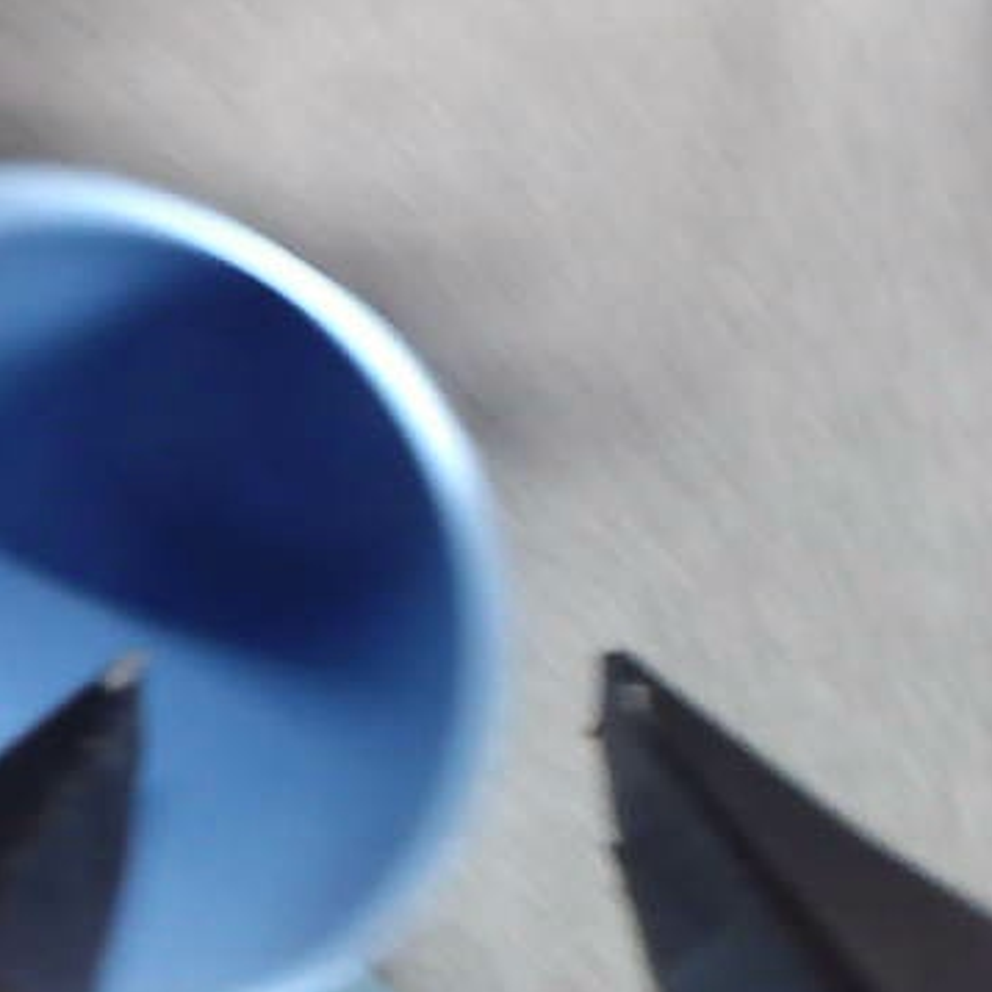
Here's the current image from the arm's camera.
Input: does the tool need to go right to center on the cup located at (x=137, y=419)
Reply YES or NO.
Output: NO
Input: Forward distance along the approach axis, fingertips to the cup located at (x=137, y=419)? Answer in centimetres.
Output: 10.5 cm
